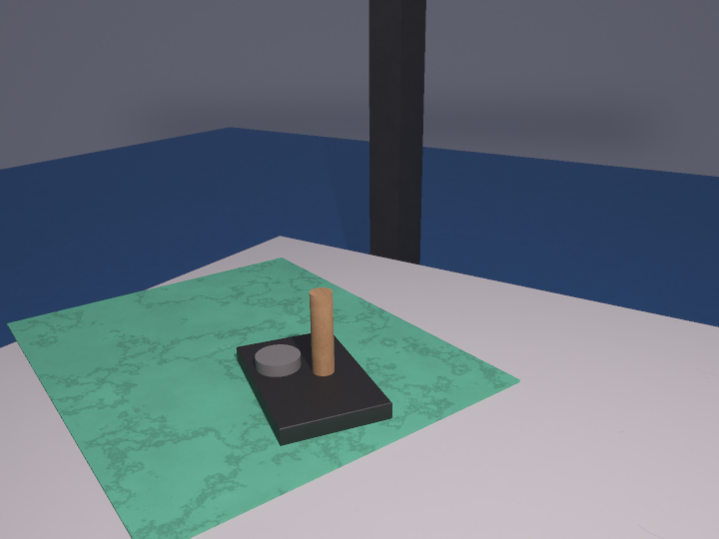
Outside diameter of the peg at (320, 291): 2 centimeters
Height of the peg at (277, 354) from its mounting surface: 1 centimeter
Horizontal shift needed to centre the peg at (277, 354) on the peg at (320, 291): 4 centimeters
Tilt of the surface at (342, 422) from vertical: 0°
